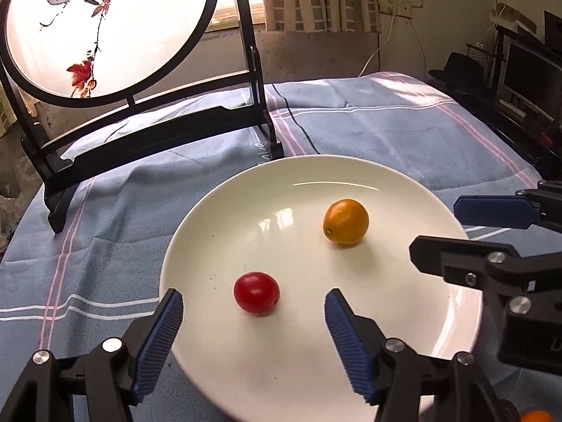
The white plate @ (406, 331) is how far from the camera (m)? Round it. 0.16
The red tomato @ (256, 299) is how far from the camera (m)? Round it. 0.17
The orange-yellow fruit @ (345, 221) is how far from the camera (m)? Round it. 0.20
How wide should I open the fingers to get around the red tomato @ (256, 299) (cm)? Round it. 3
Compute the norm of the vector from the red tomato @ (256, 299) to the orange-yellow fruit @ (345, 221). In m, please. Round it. 0.09
